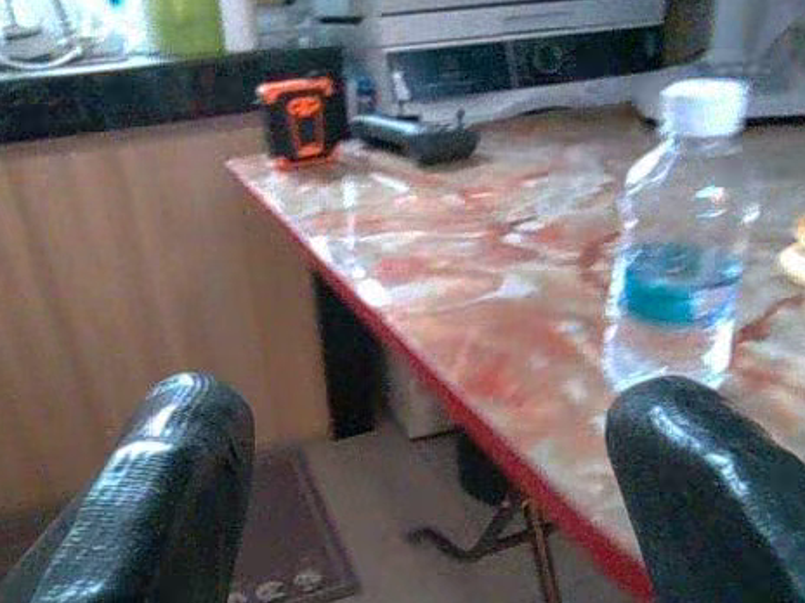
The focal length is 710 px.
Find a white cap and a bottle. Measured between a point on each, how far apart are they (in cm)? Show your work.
White cap: pixel (703, 108), depth: about 28.7 cm
Bottle: pixel (687, 207), depth: about 29.4 cm
Gap across the image: about 3.9 cm
Depth gap = 29.4 - 28.7 = 0.7 cm
Total distance = sqrt(gap across the image^2 + depth gap^2) = sqrt(3.9^2 + 0.7^2) = 4.0 cm
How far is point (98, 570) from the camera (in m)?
0.061
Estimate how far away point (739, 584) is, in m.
0.069
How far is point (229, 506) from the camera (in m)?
0.088
